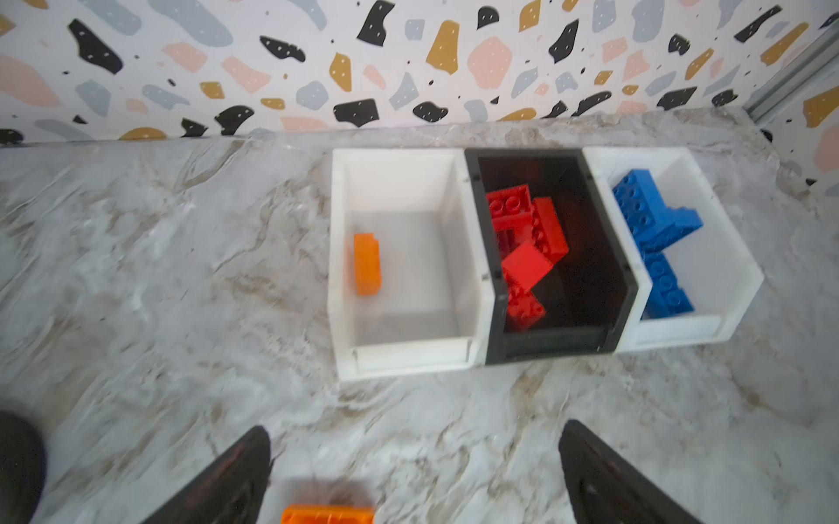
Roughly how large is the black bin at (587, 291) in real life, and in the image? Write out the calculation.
Actual size ≈ 18.1 cm
Edges: (544, 150), (564, 355)
Size in the image = √((564 - 544)² + (355 - 150)²) = 206 px
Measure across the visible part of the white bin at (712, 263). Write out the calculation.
Actual size ≈ 18.4 cm
Edges: (662, 147), (694, 343)
Size in the image = √((694 - 662)² + (343 - 147)²) = 199 px
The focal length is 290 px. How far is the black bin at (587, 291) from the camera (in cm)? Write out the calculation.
Depth = focal length · actual size / size in the image = 290 · 18.1 / 206 = 25.5 cm
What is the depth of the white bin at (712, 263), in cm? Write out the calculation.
Depth = focal length · actual size / size in the image = 290 · 18.4 / 199 = 26.8 cm
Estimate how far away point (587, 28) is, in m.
0.35
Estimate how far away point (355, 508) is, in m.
0.23
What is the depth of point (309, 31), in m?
0.30
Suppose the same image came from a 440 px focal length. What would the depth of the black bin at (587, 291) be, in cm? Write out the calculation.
Depth = focal length · actual size / size in the image = 440 · 18.1 / 206 = 38.7 cm
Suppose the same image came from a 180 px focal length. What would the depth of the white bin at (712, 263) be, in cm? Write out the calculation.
Depth = focal length · actual size / size in the image = 180 · 18.4 / 199 = 16.6 cm
